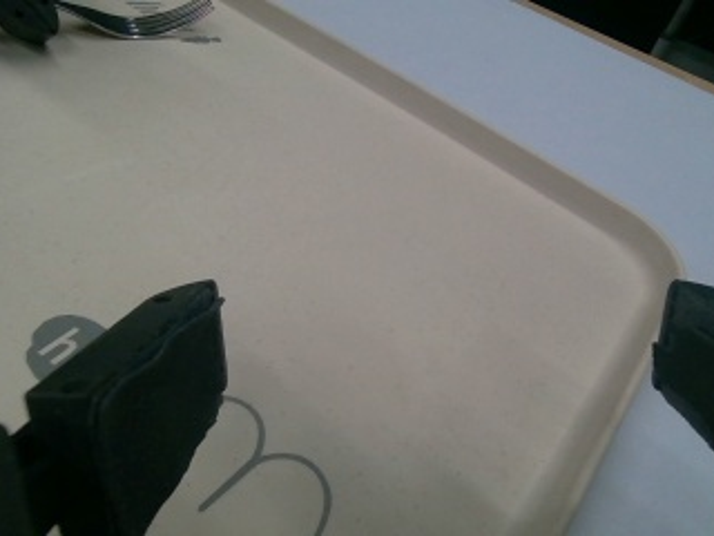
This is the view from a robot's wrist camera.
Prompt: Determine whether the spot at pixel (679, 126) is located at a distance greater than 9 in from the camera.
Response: Yes.

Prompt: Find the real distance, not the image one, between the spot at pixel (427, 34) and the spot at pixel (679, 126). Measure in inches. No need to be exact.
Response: Around 7 in, point to point.

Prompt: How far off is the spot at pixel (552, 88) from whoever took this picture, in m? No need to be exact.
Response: 0.30 m from the camera.

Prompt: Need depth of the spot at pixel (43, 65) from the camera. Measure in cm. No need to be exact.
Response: Somewhere near 22 cm.

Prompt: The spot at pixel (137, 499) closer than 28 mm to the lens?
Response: No.

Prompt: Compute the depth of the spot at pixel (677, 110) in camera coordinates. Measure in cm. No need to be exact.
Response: About 31 cm.

